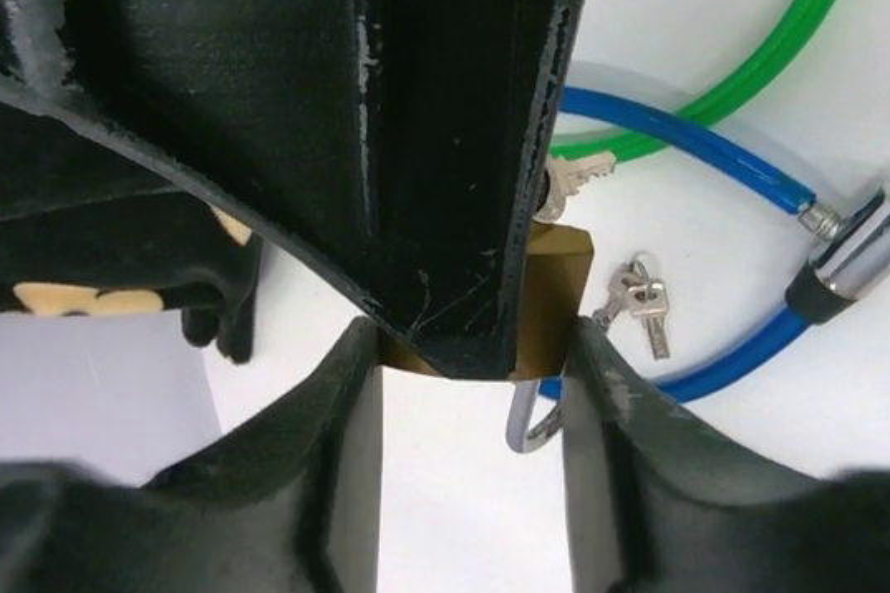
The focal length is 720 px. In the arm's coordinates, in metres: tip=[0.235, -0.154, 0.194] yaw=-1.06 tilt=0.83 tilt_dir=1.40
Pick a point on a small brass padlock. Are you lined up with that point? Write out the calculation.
Small brass padlock: pixel (557, 292)
Where the gripper would land if it went straight down: (781, 143)
Gap right in the image ≈ 0.021 m (measured parallel to the ground, though from here the point appears left of the landing spot)
Gap up in the image ≈ 0.015 m (measured parallel to the ground, though from here the point appears below the landing spot)
Image right, in the arm's axes = (cos(yaw), sin(yaw)) = (cos(-1.06), sin(-1.06)) = (0.489, -0.872)
Image up, in the arm's axes = (-sin(yaw), cos(yaw)) = (0.872, 0.489)
Move = gap right × image right + gap up × image up = 0.021 × (0.489, -0.872) + 0.015 × (0.872, 0.489) = (0.023, -0.011) m
Target = tip + move = (0.235, -0.154) + (0.023, -0.011) = (0.258, -0.165) m
Distance to move = √(0.023² + (-0.011)²) = 0.025 m
Lined up (within 0.02 m)? 0.025 ≥ 0.02, so no
